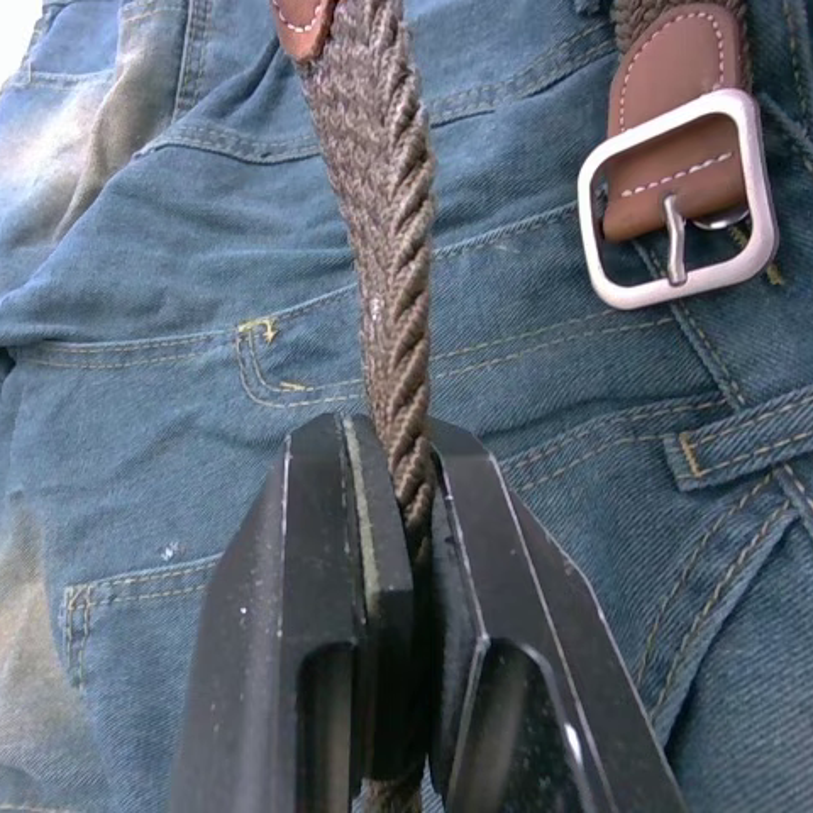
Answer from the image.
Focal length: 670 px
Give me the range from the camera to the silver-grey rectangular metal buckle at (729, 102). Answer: 5.6 in
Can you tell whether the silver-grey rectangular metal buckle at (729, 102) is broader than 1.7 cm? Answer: yep
